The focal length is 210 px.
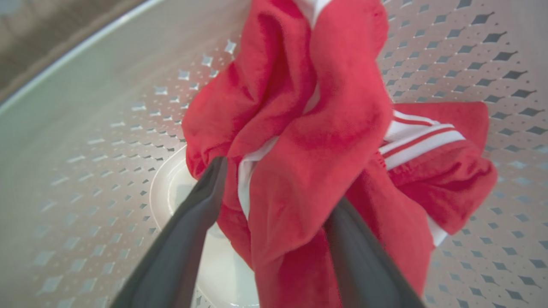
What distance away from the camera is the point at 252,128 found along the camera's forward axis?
0.301ft

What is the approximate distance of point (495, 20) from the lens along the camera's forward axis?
0.336ft

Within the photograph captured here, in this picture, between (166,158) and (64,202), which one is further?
(166,158)

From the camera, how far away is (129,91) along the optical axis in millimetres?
82

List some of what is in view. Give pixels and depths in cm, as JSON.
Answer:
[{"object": "basket", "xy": [86, 141], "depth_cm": 8.5}]

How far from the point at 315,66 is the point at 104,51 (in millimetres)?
65

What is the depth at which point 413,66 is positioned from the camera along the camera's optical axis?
0.158 m

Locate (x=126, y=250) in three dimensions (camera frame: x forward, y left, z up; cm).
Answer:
(13.7, 10.0, -7.0)

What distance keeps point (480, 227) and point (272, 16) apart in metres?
0.206

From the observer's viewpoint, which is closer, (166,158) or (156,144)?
(156,144)

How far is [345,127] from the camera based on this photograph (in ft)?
0.217

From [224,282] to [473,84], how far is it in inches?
9.95

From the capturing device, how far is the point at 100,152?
98 millimetres

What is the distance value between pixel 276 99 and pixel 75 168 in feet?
0.315

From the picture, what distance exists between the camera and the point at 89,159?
95 mm

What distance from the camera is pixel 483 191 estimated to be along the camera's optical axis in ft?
0.348

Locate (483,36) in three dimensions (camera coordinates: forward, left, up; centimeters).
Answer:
(11.2, -11.9, 6.3)

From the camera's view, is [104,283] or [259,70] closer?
[259,70]
